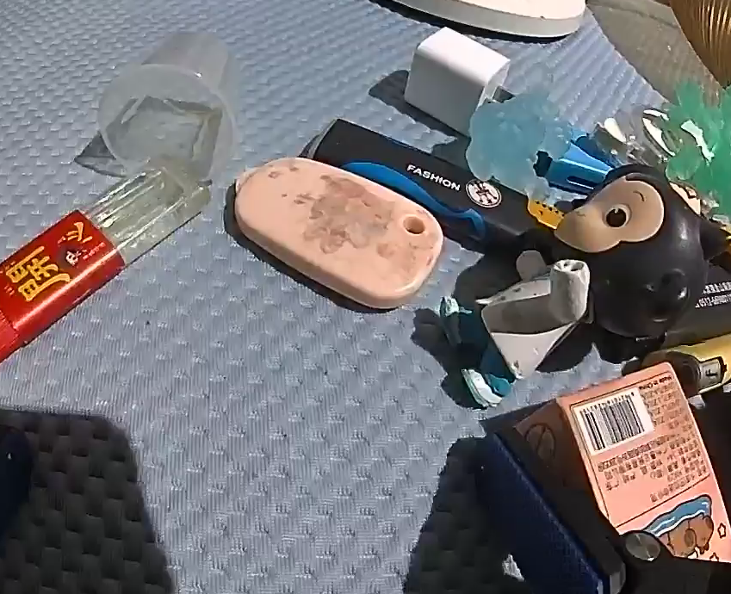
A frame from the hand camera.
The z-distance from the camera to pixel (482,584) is one hundred two millimetres.
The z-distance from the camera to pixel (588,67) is two hundred thirty-eight millimetres.
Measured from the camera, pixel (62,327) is one hundred thirteen millimetres away.
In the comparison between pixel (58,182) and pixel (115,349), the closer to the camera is pixel (115,349).
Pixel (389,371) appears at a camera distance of one hundred twenty-six millimetres.
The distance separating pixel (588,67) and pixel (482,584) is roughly two hundred forty millimetres.
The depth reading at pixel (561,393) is one hundred thirty-two millimetres.
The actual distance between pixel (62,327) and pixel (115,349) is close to sixteen millimetres.
